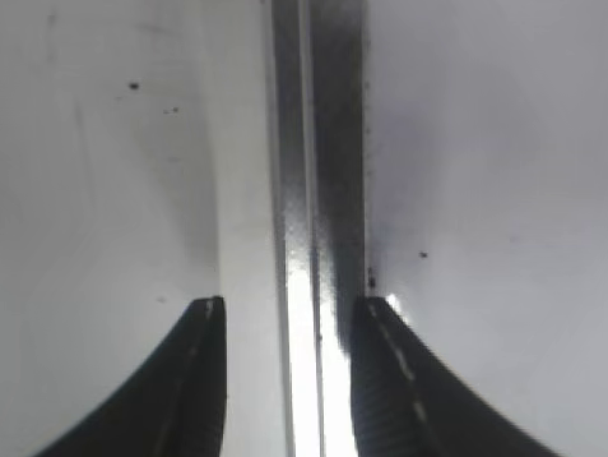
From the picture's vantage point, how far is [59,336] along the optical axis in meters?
0.142

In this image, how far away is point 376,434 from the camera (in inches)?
3.98

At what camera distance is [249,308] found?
0.462ft

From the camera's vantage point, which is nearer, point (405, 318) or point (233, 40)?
point (233, 40)

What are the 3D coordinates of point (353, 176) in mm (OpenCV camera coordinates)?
(10, -10, 127)

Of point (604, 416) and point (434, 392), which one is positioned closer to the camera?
point (434, 392)

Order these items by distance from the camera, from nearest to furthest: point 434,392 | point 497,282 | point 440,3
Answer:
point 434,392
point 440,3
point 497,282

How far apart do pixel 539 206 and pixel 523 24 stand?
3.6cm

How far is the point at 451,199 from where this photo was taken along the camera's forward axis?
0.129m

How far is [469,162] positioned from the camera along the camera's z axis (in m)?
0.127

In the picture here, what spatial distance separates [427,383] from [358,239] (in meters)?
0.047

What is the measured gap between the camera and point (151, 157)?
12.7 centimetres

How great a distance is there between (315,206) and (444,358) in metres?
0.045

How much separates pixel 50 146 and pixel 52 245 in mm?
22

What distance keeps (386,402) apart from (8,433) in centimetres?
10.4

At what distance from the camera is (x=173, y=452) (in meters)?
0.076

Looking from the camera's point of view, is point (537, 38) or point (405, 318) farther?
point (405, 318)

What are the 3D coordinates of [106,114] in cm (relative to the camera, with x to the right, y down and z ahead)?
(-4.0, -2.3, 12.3)

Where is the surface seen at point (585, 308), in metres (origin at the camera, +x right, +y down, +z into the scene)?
(0.059, 0.017, 0.140)

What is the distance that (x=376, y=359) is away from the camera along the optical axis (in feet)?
0.320

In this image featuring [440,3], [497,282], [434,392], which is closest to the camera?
[434,392]

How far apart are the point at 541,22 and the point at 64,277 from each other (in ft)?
0.360

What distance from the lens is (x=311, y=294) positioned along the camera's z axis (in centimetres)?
13.7
